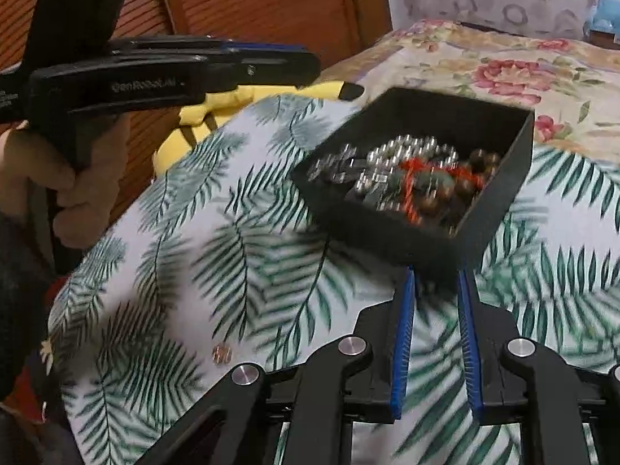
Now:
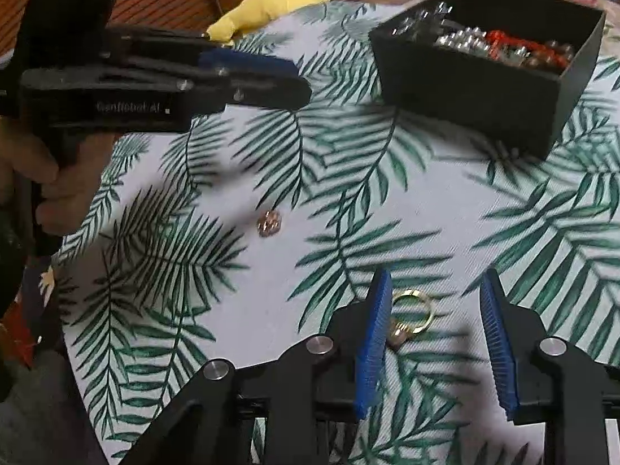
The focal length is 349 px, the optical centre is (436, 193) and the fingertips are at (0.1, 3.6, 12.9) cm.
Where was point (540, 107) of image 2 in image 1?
[445, 252]
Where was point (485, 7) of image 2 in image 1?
[417, 112]
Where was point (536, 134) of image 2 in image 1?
[449, 271]
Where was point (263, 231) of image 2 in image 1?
[218, 361]
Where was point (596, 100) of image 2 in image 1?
[526, 211]
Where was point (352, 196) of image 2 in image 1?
[286, 333]
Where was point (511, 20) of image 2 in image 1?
[444, 122]
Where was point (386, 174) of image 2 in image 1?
[314, 312]
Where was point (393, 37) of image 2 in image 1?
[309, 183]
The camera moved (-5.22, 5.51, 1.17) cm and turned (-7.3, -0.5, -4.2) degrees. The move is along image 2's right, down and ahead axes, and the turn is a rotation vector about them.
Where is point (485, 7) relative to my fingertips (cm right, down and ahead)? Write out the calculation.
In image 1: (417, 112)
Lens distortion: too large to triangulate
Depth ≈ 27.2 cm
Right of the camera ≈ 4.3 cm
Down from the camera ≈ -16.3 cm
Offset = (right, down, depth) - fingertips = (4.3, -16.3, 27.2) - (0.1, 3.6, 12.9) = (4.2, -19.9, 14.3) cm
Would the fingertips close on that exact spot? no
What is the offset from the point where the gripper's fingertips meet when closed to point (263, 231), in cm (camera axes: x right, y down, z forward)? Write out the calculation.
In image 1: (218, 361)
Lens distortion: too large to triangulate
Depth ≈ 18.2 cm
Right of the camera ≈ -9.9 cm
Down from the camera ≈ 2.2 cm
Offset = (right, down, depth) - fingertips = (-9.9, 2.2, 18.2) - (0.1, 3.6, 12.9) = (-10.0, -1.4, 5.3) cm
Would the fingertips close on that exact spot? no
